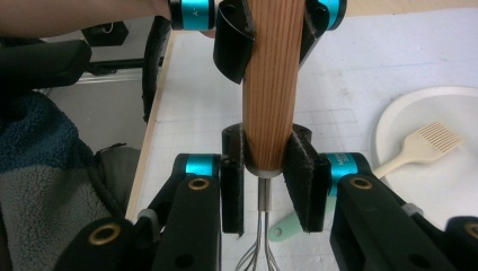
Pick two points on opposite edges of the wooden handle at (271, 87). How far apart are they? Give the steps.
Real size ≈ 1.8 cm
Edge pixels: (243, 86), (294, 89)
Size in pixels = √((294 − 243)² + (89 − 86)²) = 51 px
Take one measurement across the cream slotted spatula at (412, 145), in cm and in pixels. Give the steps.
Real size ≈ 2.7 cm
Edge pixels: (408, 136), (420, 161)
Size in pixels = √((420 − 408)² + (161 − 136)²) = 28 px
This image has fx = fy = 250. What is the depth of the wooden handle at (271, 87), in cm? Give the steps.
Depth = focal length × real size ÷ size in pixels = 250 × 1.8 ÷ 51 = 8.8 cm
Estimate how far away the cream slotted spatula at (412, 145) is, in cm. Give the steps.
Depth = focal length × real size ÷ size in pixels = 250 × 2.7 ÷ 28 = 24.1 cm
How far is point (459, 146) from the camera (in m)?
0.241
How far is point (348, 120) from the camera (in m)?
0.285
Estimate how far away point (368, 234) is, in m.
0.053
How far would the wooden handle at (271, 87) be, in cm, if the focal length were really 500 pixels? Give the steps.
Depth = focal length × real size ÷ size in pixels = 500 × 1.8 ÷ 51 = 17.6 cm
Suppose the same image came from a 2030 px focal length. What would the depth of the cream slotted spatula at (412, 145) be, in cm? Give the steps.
Depth = focal length × real size ÷ size in pixels = 2030 × 2.7 ÷ 28 = 195.8 cm
